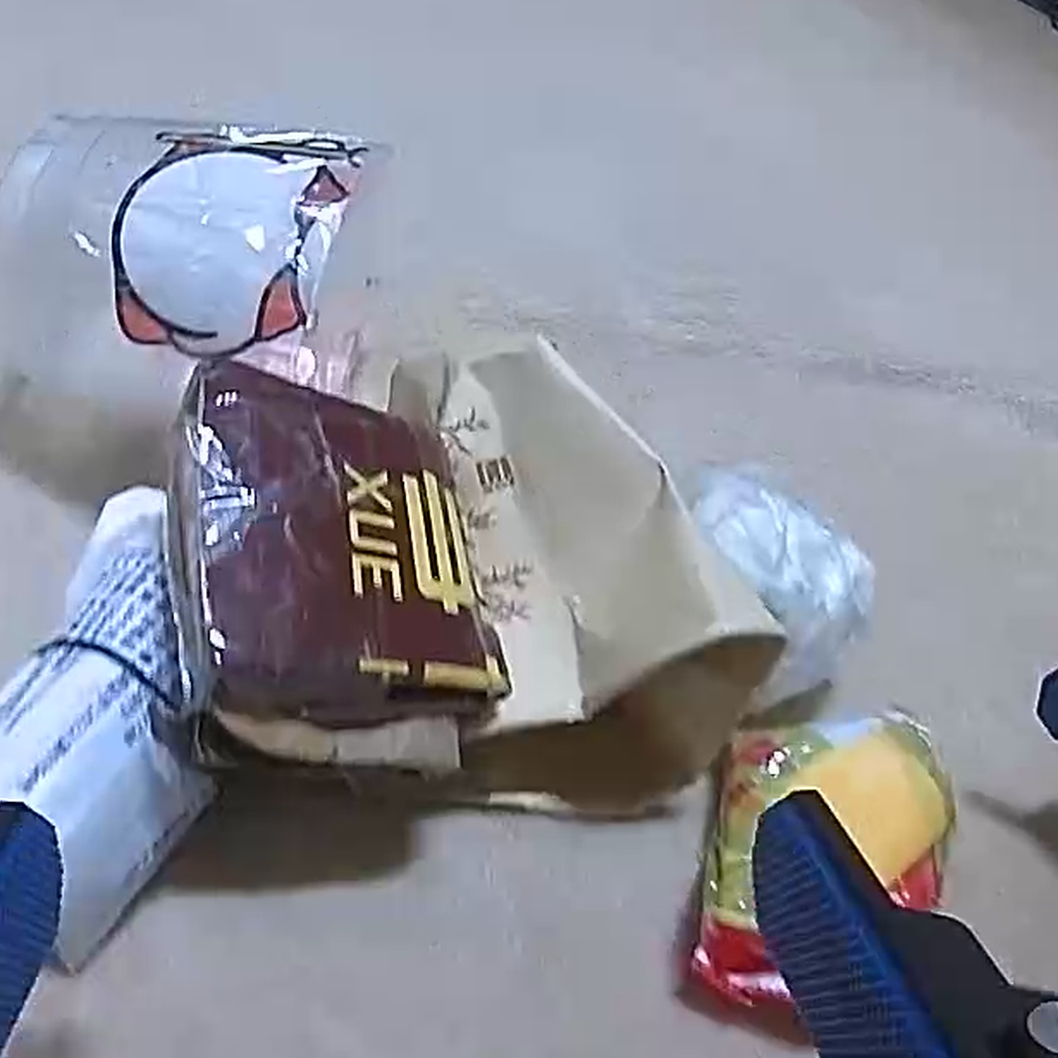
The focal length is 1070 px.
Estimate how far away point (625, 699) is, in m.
0.188
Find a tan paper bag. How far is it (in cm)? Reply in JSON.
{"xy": [632, 632], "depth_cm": 18.0}
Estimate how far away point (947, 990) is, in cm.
7.9
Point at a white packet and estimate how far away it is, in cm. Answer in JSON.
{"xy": [67, 742], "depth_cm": 15.1}
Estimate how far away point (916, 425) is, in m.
0.306
